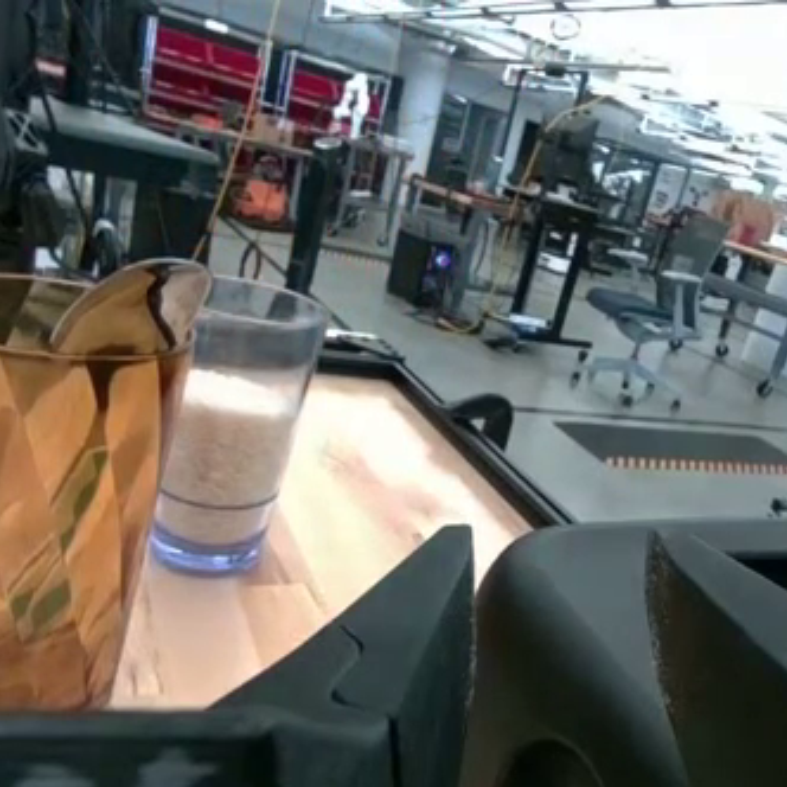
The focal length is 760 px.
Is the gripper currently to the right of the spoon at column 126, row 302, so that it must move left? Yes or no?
Yes.
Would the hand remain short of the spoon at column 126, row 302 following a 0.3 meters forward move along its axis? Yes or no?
No.
